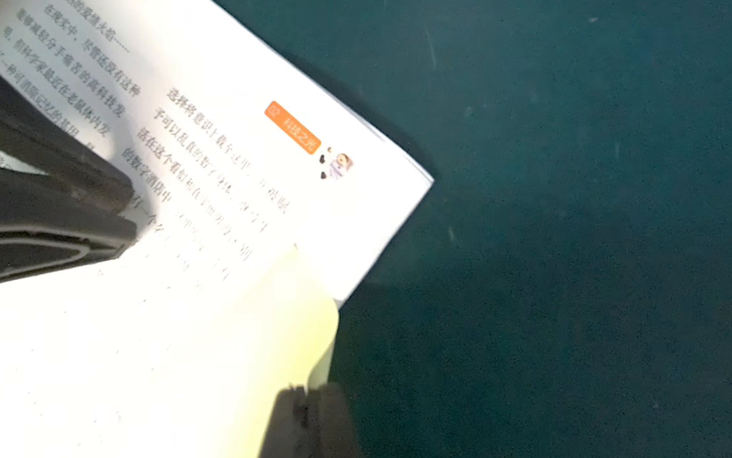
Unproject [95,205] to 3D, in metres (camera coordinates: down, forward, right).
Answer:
(-0.006, 0.116, -0.078)

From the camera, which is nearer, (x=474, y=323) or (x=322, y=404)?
(x=322, y=404)

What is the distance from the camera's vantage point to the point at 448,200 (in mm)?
135

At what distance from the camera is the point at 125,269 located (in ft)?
0.448

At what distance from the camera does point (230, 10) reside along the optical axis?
0.141m

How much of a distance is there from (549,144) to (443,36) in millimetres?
43

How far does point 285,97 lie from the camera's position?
0.138 metres

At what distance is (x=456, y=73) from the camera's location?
0.137 m

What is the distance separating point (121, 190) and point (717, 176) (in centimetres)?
16.8

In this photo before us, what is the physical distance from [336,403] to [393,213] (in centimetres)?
5.9

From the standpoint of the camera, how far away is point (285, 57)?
13.9 centimetres

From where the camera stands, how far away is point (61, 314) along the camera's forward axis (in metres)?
0.136

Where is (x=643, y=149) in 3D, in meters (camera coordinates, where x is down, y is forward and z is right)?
(-0.022, 0.134, 0.075)

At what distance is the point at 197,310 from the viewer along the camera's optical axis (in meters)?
0.135

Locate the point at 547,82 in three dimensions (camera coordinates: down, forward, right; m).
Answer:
(-0.041, 0.136, 0.052)

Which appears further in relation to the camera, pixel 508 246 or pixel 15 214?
pixel 508 246

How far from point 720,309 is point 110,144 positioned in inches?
7.21

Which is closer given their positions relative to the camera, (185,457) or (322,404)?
(322,404)

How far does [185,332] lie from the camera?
0.135 metres

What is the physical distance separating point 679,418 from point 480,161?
0.248 ft

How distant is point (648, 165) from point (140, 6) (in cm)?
16.9
